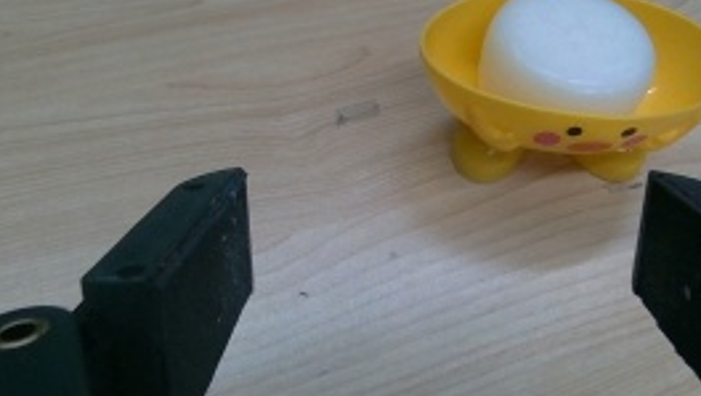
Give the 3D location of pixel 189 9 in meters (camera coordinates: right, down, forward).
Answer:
(-0.084, -0.099, 0.304)

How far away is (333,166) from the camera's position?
25.2 centimetres

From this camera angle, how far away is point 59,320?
6.8 cm

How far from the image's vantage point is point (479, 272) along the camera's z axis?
0.227 meters

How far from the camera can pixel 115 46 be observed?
28.7 cm

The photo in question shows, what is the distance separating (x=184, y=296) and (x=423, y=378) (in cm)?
14.7

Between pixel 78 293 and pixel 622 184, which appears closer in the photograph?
pixel 78 293

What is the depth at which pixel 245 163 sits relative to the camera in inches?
9.88

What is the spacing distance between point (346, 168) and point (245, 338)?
83 millimetres

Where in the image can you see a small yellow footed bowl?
[691,86]

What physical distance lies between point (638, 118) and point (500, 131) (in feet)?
0.161

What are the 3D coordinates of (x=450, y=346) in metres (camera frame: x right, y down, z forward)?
(0.037, 0.054, 0.210)

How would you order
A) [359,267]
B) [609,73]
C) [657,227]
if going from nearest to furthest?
1. [657,227]
2. [609,73]
3. [359,267]

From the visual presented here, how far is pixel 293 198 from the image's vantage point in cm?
24.2

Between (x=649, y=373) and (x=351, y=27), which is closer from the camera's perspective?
(x=649, y=373)

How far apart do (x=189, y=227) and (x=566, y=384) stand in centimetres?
17.1

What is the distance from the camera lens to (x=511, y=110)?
0.663 ft

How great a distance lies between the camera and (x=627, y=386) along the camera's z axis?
0.204 metres
